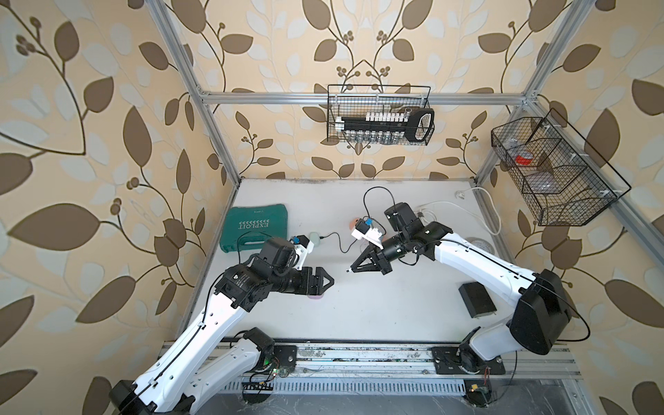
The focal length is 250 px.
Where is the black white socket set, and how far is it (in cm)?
(415, 124), 84.5 cm
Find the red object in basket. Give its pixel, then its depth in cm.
(523, 158), 81.1 cm
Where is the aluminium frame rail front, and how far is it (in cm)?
(240, 373), 59.5 cm
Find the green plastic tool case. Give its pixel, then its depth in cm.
(242, 229), 99.5 cm
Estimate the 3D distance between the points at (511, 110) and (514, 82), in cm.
11.8
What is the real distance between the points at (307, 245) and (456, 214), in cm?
72.2
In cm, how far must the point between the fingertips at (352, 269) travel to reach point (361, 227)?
13.1
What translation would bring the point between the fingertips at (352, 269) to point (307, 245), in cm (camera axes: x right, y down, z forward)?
-12.3, -7.3, -3.1
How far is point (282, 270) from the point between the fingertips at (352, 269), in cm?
22.0
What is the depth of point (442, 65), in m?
0.86
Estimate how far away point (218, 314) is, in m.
0.45
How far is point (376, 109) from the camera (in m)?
0.95
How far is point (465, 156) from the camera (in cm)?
116.2
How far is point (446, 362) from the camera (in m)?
0.74
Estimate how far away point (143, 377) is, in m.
0.40
